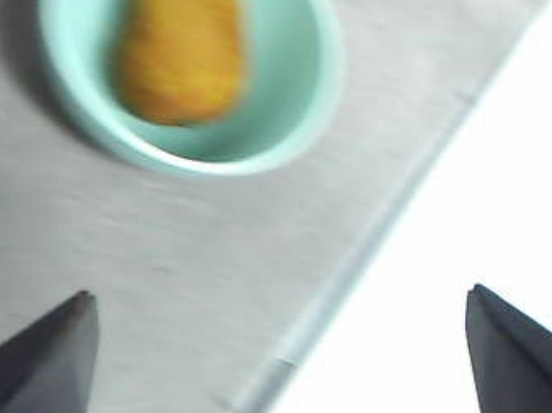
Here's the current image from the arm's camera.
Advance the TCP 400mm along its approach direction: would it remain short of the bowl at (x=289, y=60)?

Nope.

